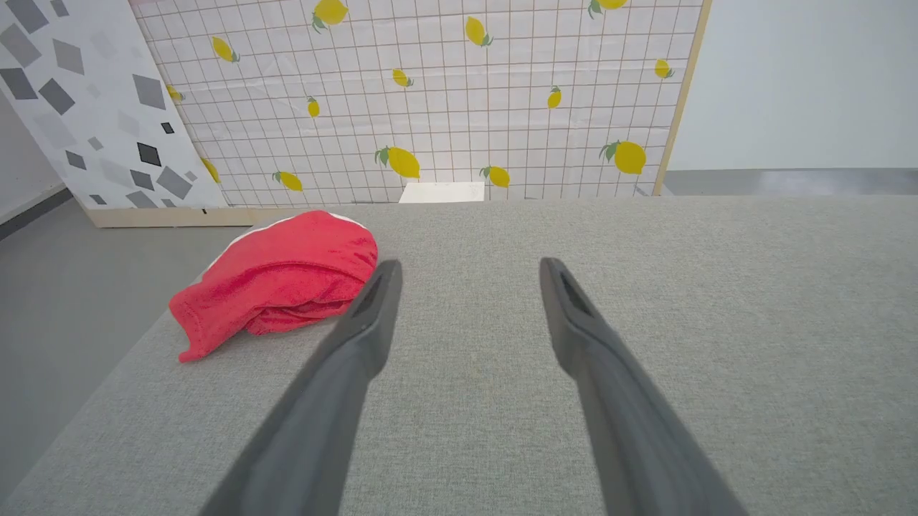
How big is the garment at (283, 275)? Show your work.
Actual size ≈ 17.6 cm
Opposite edges: (172, 313), (376, 245)
Size in the image = √((376 − 172)² + (313 − 245)²) = 215 px
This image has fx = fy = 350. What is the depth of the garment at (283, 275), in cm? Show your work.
Distance from the camera = focal length × actual size / size in the image = 350 × 17.6 / 215 = 28.7 cm
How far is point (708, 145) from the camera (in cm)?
102.6
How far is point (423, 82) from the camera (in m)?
0.813
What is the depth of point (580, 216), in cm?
40.1
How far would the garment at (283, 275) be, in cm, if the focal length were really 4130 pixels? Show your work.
Distance from the camera = focal length × actual size / size in the image = 4130 × 17.6 / 215 = 338.1 cm
